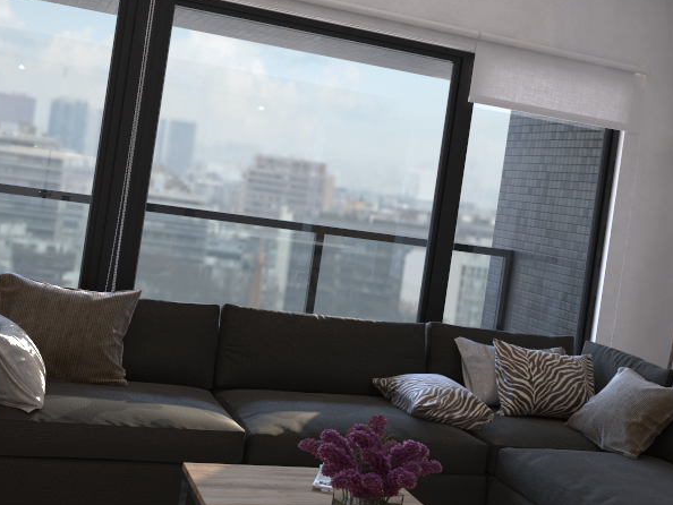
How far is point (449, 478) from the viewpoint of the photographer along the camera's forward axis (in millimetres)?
3877

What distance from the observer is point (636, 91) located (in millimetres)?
5355

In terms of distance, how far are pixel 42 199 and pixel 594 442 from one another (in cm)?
263

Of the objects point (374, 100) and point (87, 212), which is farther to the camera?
point (374, 100)

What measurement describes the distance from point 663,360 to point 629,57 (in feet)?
5.60

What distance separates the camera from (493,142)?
5.23 metres

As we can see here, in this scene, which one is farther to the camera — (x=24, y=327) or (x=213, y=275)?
(x=213, y=275)

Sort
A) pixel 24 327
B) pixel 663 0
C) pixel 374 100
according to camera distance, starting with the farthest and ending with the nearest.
1. pixel 663 0
2. pixel 374 100
3. pixel 24 327

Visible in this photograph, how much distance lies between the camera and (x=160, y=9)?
463 centimetres

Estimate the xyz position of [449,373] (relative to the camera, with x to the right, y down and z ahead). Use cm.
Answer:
(52, 55, 460)

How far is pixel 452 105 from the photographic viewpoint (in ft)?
16.8

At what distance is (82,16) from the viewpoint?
4567 mm

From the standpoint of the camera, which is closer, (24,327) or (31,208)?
(24,327)

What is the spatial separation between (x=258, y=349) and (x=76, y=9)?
1740 millimetres

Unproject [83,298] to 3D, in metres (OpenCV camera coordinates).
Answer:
(-0.98, 0.18, 4.01)

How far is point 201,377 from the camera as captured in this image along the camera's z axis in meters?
4.26

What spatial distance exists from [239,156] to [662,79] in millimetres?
2384

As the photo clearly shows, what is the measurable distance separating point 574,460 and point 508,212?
1883 millimetres

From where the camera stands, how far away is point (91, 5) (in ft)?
15.0

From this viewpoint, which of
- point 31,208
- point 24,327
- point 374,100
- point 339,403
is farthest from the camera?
point 374,100

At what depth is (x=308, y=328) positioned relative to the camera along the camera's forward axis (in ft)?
14.5

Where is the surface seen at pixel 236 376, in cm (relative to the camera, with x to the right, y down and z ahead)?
(-42, 52, 428)

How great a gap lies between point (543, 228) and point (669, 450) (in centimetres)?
171
